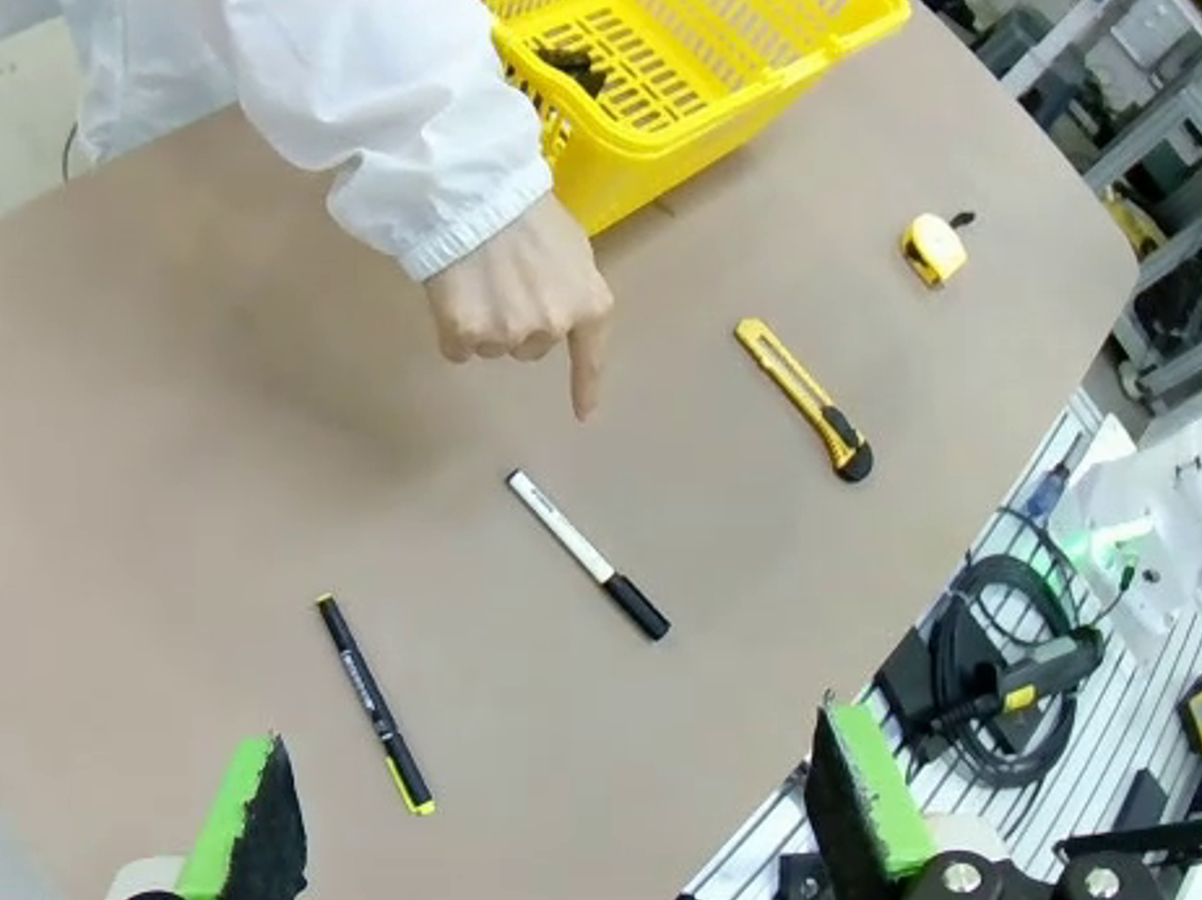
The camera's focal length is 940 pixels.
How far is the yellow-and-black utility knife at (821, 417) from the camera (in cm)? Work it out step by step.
Physical span ≈ 14.5 cm
Opposite edges: (749, 317), (865, 477)
Apparent span = √((865 − 749)² + (477 − 317)²) = 198 px
Distance from the camera = focal length × physical span ÷ apparent span = 940 × 14.5 ÷ 198 = 68.8 cm
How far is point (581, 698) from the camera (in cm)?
54.1
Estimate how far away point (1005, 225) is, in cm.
83.0
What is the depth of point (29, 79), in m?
1.59
